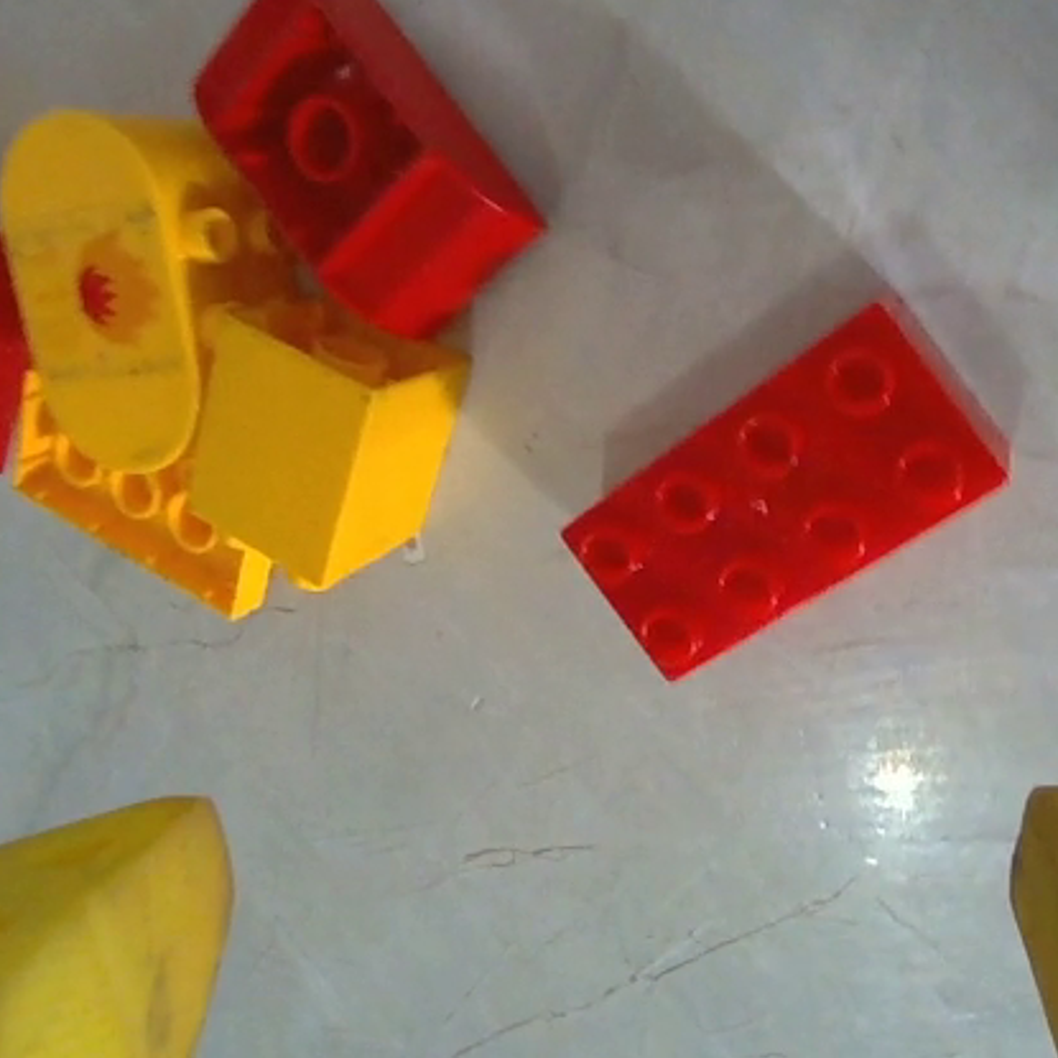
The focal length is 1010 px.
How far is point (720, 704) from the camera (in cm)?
18.4
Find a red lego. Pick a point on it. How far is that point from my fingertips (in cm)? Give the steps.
Where the fingertips would meet: at (618, 847), depth ≈ 9.3 cm
Red lego: at (855, 447), depth ≈ 14.1 cm
Ahead = object depth − fingertip depth = 14.1 − 9.3 = 4.8 cm
Right of the fingertips ≈ 3.4 cm
Down from the fingertips ≈ -3.8 cm
Straight-line distance = √(ahead² + right² + down²) = √(4.8² + 3.4² + (-3.8)²) = 7.0 cm
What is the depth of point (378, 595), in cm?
20.8
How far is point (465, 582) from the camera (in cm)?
19.9
